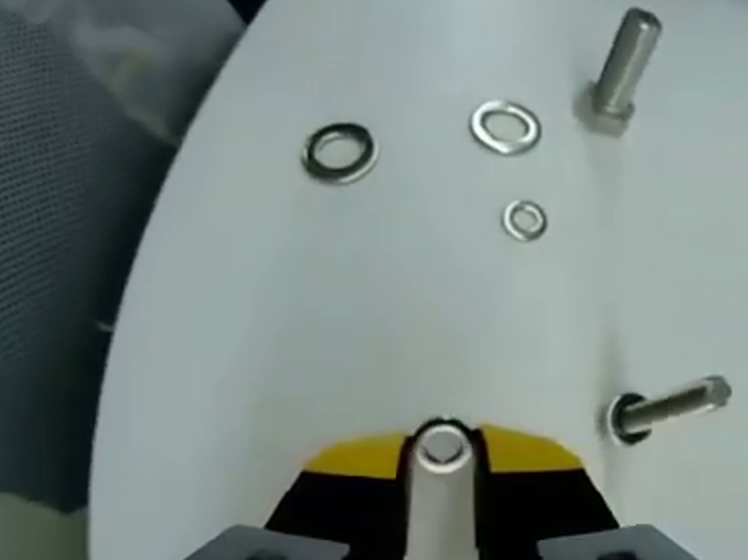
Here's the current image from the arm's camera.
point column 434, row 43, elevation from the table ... 0 millimeters
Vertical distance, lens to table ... 150 millimeters
